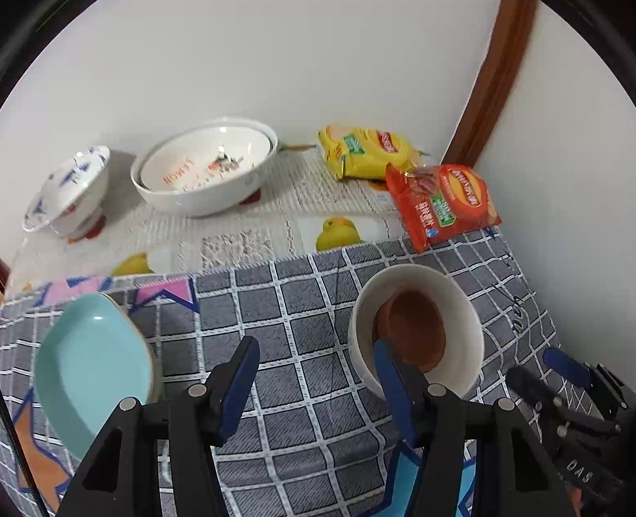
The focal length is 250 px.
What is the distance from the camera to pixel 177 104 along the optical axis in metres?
0.293

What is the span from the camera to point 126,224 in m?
0.271

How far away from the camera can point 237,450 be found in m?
0.142

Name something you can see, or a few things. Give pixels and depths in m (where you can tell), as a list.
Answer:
- yellow chip bag (361, 153): 0.337 m
- blue-patterned bowl (69, 195)
- large white bowl (207, 175): 0.322 m
- red chip bag (443, 203): 0.290 m
- light blue oval dish (93, 370)
- small brown bowl (414, 325): 0.194 m

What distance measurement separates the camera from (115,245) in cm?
24.9

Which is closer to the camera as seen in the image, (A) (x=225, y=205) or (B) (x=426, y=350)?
(B) (x=426, y=350)

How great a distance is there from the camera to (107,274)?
0.220m

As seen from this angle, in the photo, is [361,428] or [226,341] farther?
[226,341]

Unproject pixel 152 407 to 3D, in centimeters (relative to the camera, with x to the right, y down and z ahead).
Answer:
(-5.6, 4.9, 5.9)

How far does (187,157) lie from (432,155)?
1.734 feet

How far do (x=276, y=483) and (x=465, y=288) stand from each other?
0.292 meters

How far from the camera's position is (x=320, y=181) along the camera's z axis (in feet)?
1.177

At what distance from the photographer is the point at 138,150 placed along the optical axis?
31.8 centimetres

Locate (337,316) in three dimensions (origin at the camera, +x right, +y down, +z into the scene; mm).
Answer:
(19, 55, 235)

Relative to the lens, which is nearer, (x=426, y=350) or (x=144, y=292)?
(x=426, y=350)

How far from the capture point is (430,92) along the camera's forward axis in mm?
390

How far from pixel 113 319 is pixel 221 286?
0.117 metres

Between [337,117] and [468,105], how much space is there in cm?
31.8
